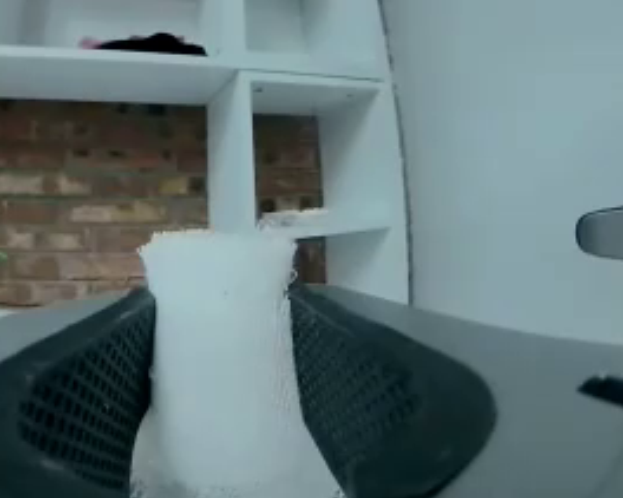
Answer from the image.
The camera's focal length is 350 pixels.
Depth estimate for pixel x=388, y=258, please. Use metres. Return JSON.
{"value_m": 0.667}
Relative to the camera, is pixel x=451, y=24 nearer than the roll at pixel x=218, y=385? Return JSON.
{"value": false}
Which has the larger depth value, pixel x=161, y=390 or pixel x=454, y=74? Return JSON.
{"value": "pixel x=454, y=74"}
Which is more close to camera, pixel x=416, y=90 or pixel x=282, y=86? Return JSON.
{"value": "pixel x=282, y=86"}
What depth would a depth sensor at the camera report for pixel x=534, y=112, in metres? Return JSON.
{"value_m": 0.697}
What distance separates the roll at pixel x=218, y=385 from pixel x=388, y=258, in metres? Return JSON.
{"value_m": 0.579}
